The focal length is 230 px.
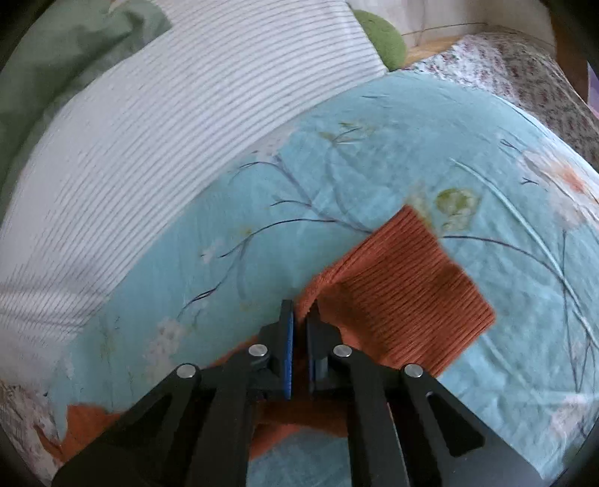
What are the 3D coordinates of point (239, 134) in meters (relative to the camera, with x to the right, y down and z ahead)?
(-0.067, -0.133, 0.243)

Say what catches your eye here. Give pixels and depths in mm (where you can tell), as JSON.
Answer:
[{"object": "white striped pillow", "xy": [149, 124], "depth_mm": 201}, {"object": "patterned blanket", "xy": [524, 75]}, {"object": "bedspread", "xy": [374, 157]}]

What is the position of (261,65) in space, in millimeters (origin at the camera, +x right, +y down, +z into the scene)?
(-44, -226, 218)

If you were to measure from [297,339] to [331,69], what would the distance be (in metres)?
0.318

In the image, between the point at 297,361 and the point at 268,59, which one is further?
the point at 268,59

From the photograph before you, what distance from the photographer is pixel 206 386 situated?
0.065 metres

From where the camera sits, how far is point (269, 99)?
24.4 centimetres

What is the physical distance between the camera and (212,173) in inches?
8.81

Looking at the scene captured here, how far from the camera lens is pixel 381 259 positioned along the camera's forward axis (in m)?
0.116

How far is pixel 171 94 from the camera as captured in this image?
0.195 m

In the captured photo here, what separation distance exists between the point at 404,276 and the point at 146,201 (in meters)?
0.290

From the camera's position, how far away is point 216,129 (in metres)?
0.240

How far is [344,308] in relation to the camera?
0.363 feet

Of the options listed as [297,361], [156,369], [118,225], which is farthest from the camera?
[118,225]

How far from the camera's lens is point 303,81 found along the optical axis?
24.2cm

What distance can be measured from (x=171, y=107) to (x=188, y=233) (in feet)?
0.521

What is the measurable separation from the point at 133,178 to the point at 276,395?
11.13 inches

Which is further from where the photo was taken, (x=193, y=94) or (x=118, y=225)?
(x=118, y=225)
